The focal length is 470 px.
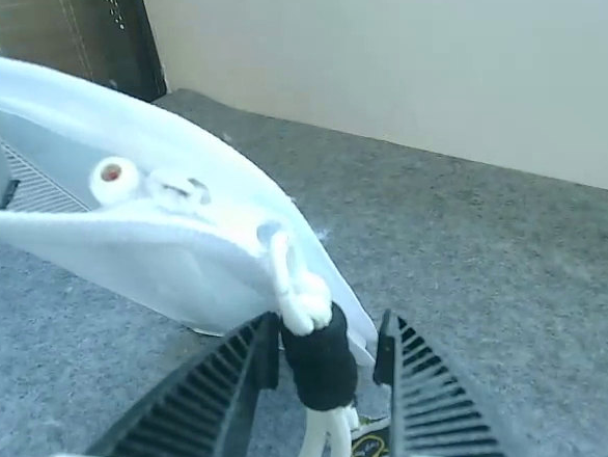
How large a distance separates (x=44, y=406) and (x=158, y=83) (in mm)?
557

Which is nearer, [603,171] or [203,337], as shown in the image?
[203,337]

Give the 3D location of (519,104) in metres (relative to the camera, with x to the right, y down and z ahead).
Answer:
(0.186, -0.107, 0.405)

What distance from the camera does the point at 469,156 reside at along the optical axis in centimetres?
46.1

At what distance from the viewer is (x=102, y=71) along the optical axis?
2.186ft

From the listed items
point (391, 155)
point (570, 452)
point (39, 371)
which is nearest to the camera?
point (570, 452)

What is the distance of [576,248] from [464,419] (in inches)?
11.79

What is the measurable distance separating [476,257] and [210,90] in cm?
47.2

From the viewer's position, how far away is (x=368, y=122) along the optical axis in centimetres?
51.9

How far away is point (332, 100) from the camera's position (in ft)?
1.760

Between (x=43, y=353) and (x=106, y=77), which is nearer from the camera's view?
(x=43, y=353)

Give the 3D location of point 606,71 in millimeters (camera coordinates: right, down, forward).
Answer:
(228, -119, 351)

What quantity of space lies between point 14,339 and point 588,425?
1.155ft

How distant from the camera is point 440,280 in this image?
322 millimetres

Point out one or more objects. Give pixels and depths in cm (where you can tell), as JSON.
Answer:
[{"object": "white pen", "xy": [111, 177]}, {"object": "pale wall", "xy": [435, 70], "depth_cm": 43.9}]

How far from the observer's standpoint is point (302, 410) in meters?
0.250

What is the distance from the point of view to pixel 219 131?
1.923 ft

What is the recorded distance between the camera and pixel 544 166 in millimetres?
418
